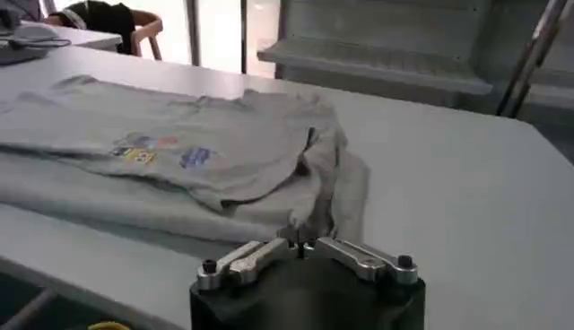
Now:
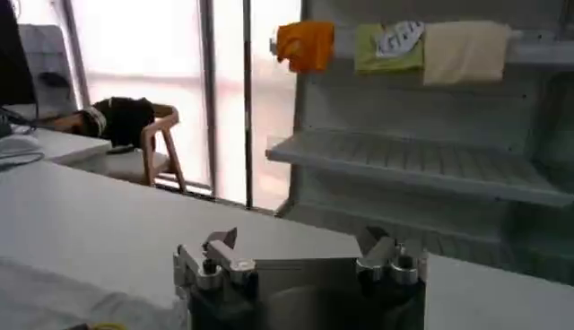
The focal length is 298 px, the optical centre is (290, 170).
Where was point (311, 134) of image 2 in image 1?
[294, 41]
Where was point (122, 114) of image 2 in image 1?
[101, 19]
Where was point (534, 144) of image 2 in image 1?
[476, 52]
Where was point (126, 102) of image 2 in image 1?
[104, 7]
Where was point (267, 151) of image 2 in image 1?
[258, 53]
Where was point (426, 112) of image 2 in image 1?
[395, 22]
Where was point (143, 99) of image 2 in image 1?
[120, 4]
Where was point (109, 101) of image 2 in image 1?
[86, 5]
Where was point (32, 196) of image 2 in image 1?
[91, 65]
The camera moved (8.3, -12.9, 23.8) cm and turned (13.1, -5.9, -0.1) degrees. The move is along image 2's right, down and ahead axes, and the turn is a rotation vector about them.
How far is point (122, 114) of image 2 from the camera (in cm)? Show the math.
Match in image 1: (101, 19)
Lens distortion: small
Without the rotation = (101, 19) rotated by (-13.1, 5.9, 0.1) degrees = (154, 102)
Parallax in x = 154 − 122 = 32 px
Pixels from centre = 154 − 290 = -136 px
Depth = (focal length × move right − pixels from centre × move ahead) ÷ parallax = (298 × 8.3 − (-136) × 23.8) ÷ 32 = (2473.4 − (-3236.8)) ÷ 32 = 5710.2 ÷ 32 = 178.4 cm
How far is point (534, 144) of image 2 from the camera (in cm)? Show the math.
Match in image 1: (476, 52)
Lens distortion: small
Without the rotation = (476, 52) rotated by (-13.1, 5.9, 0.1) degrees = (508, 120)
Parallax in x = 508 − 534 = -26 px
Pixels from centre = 508 − 290 = 218 px
Depth = (focal length × move right − pixels from centre × move ahead) ÷ parallax = (298 × 8.3 − 218 × 23.8) ÷ (-26) = (2473.4 − 5188.4) ÷ (-26) = -2715 ÷ (-26) = 104.4 cm
